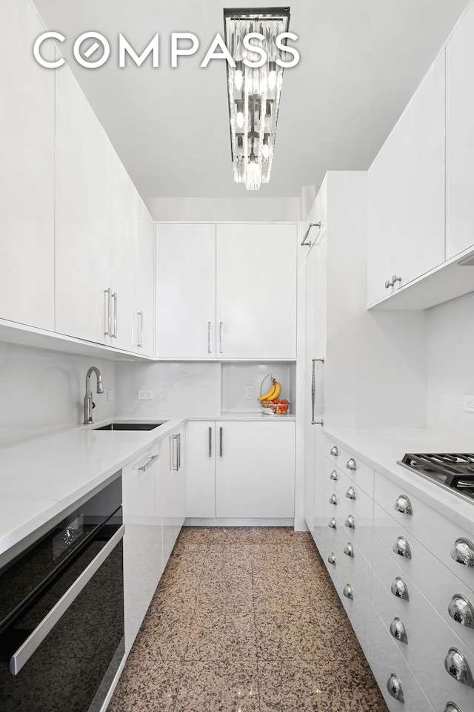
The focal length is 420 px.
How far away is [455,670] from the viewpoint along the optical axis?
2.89ft

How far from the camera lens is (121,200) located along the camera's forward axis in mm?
2262

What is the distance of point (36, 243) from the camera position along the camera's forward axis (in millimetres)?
1286

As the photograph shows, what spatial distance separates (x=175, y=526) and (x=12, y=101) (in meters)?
2.32

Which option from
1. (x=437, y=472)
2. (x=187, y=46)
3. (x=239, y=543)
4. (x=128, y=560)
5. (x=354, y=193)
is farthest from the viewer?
(x=239, y=543)

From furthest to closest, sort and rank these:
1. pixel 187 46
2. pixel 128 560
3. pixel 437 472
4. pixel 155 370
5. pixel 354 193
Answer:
pixel 155 370, pixel 354 193, pixel 187 46, pixel 128 560, pixel 437 472

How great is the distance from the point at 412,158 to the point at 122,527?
1.80 meters

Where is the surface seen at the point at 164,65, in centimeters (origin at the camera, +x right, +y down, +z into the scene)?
(-36, -145, 210)

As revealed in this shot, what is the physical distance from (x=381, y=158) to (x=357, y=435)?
4.58 ft

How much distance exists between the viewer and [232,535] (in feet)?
9.80

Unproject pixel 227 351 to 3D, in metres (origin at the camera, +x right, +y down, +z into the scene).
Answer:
(-0.07, -0.03, 3.25)

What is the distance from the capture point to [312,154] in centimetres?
294

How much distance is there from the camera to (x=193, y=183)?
3.39 m

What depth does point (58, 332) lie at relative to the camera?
1462 mm

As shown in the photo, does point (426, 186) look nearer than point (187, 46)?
Yes

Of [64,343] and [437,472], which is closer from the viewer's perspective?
[437,472]

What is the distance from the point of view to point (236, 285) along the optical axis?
326 centimetres

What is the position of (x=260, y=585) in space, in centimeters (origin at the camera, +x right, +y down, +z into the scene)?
(13, 124, 227)

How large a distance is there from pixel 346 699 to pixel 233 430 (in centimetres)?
182

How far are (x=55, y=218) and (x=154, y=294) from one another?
182cm

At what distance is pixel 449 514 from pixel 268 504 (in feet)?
7.54

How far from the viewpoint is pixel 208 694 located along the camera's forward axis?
150 cm

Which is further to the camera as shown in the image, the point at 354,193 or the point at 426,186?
the point at 354,193
